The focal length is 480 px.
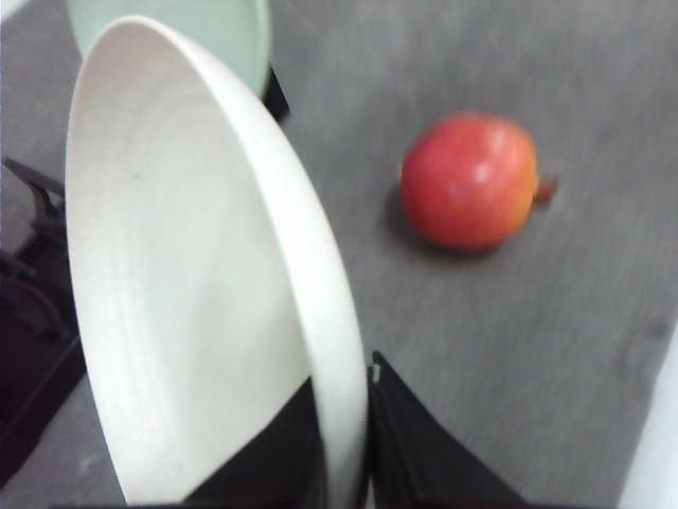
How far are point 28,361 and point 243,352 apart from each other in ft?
0.773

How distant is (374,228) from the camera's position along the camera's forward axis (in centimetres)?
33.6

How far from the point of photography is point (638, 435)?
0.241 m

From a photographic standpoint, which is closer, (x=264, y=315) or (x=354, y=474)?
(x=354, y=474)

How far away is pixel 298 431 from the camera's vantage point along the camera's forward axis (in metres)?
0.087

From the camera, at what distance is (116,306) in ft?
0.775

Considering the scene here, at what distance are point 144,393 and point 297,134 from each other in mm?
244

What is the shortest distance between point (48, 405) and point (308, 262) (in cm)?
30.7

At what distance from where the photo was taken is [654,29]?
0.373m

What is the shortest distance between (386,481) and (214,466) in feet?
0.424

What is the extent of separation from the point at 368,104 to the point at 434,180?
0.156 m

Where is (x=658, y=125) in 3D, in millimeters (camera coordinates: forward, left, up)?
(328, -208, 87)

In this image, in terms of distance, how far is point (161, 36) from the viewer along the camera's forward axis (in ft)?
0.416

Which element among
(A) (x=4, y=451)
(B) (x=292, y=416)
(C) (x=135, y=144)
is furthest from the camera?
(A) (x=4, y=451)

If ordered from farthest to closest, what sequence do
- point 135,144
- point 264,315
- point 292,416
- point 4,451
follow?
point 4,451 → point 135,144 → point 264,315 → point 292,416

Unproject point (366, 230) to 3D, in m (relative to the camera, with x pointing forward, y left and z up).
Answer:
(0.337, -0.009, 0.016)

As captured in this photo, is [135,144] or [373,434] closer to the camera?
[373,434]

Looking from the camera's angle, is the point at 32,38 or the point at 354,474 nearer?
the point at 354,474

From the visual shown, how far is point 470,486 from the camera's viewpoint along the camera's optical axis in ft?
0.236

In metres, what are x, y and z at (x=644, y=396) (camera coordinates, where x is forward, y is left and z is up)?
(0.249, -0.150, -0.073)

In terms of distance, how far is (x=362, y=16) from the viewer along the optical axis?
1.504 ft

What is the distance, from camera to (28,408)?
0.301 metres

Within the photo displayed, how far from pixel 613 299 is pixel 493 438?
10.6 cm
